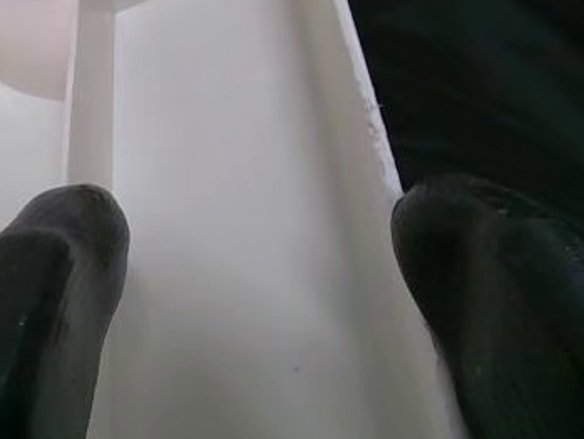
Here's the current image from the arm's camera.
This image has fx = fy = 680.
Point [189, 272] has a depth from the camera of 13.4 cm.
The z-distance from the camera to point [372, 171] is 11.8 cm.
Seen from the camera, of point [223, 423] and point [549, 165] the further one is point [549, 165].
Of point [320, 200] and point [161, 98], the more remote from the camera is point [161, 98].
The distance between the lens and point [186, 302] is 12.9 cm.
